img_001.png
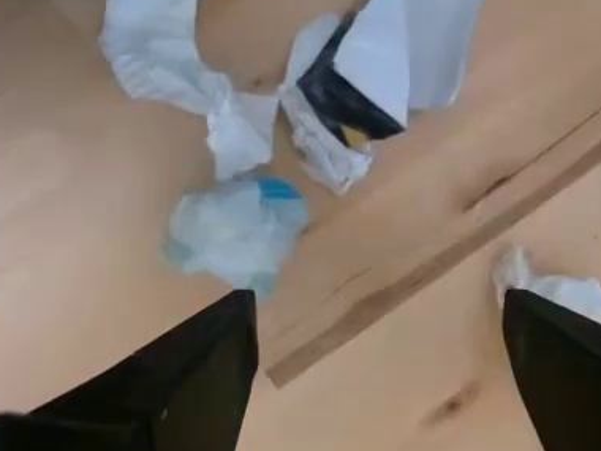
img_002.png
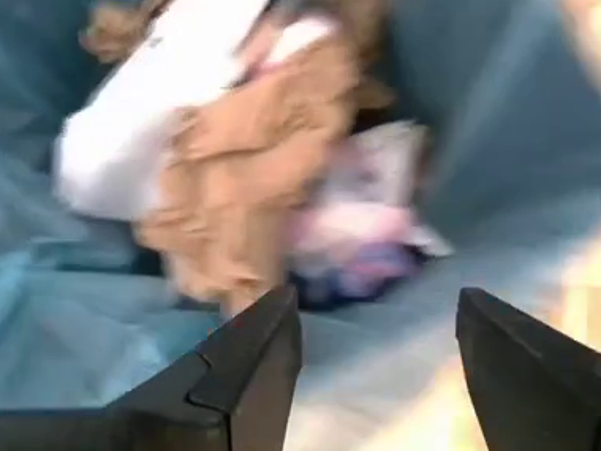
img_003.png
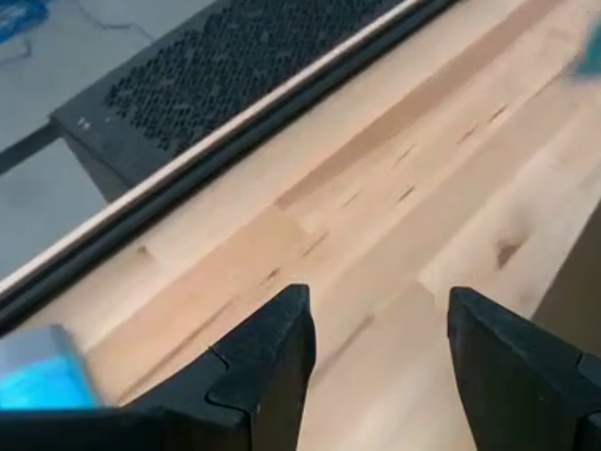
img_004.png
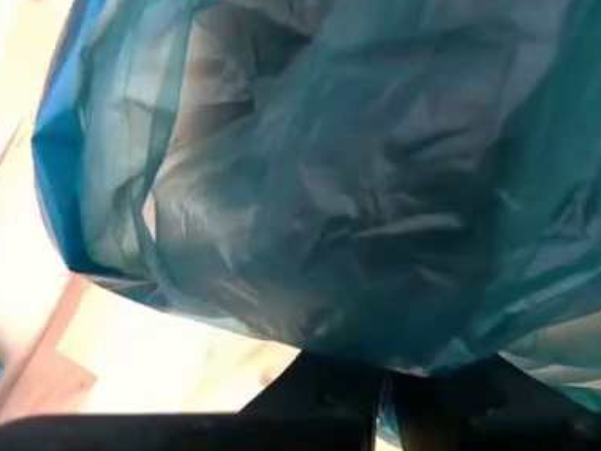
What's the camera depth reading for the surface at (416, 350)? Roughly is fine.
75mm
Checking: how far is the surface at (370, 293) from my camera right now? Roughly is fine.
72mm
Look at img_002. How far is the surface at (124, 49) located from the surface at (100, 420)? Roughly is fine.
191mm
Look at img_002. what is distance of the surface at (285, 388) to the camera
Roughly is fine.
88mm
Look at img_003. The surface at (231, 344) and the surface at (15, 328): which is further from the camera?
the surface at (15, 328)
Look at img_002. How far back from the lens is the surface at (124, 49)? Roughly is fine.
200mm
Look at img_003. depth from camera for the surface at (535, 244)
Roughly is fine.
414mm
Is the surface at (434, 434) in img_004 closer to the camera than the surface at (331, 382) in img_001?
yes
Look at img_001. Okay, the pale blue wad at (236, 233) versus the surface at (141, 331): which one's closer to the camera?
the pale blue wad at (236, 233)
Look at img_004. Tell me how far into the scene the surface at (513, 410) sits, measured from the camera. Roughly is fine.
57mm
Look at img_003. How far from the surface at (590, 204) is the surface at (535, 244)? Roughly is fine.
70mm
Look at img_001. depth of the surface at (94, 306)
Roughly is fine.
195mm
